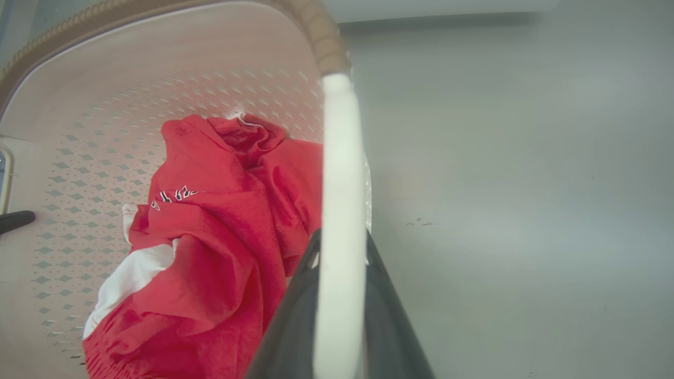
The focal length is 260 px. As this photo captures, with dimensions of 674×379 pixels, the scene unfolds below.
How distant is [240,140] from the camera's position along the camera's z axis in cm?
20.5
